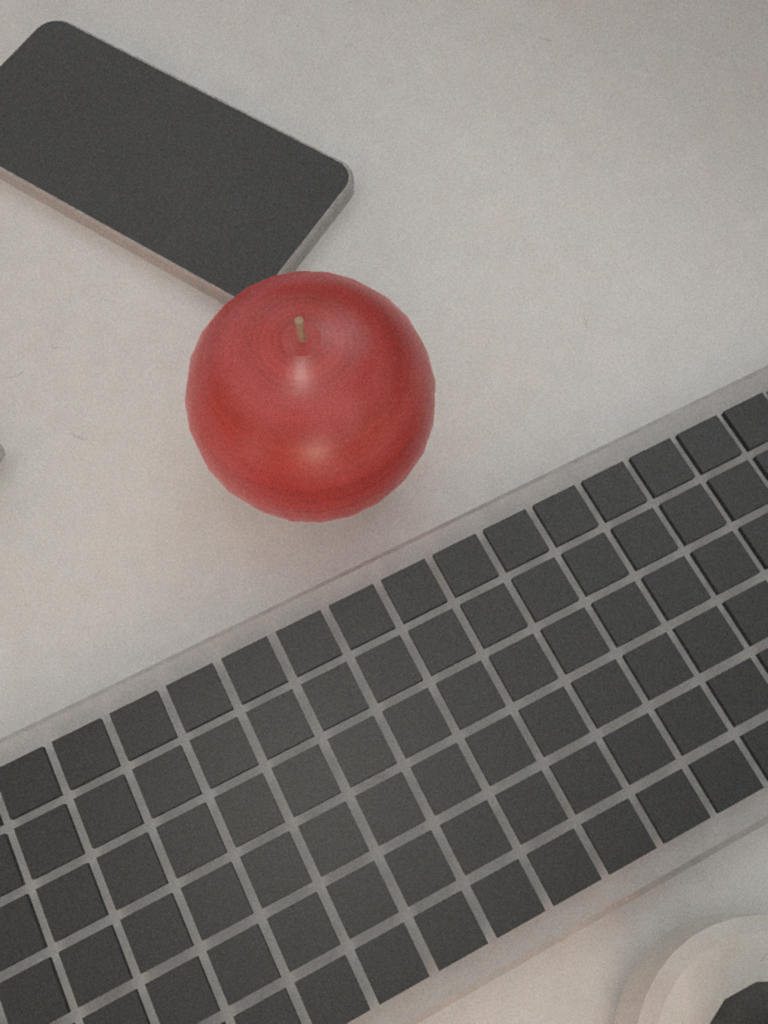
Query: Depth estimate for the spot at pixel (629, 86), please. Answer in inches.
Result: 16.5 inches
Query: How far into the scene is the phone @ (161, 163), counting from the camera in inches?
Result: 15.6 inches
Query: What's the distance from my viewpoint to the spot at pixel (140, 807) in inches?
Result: 12.0 inches
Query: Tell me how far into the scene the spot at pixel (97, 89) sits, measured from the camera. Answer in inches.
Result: 16.2 inches
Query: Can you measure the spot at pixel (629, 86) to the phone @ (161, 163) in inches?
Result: 7.7 inches
